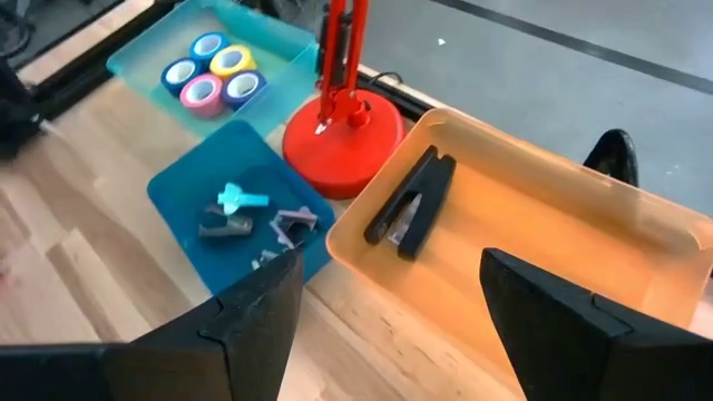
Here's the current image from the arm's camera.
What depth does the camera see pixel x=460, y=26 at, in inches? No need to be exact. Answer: The camera is 68 inches from pixel x=460, y=26.
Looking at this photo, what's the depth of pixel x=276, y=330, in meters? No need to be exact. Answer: It's roughly 0.08 meters from the lens.
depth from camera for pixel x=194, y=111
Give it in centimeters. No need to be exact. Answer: Somewhere near 49 centimeters.
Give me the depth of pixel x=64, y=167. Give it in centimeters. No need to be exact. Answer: I'd estimate 50 centimeters.
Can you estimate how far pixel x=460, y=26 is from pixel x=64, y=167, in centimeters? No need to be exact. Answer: They're about 172 centimeters apart.
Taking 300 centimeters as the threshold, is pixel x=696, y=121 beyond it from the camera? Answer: nope
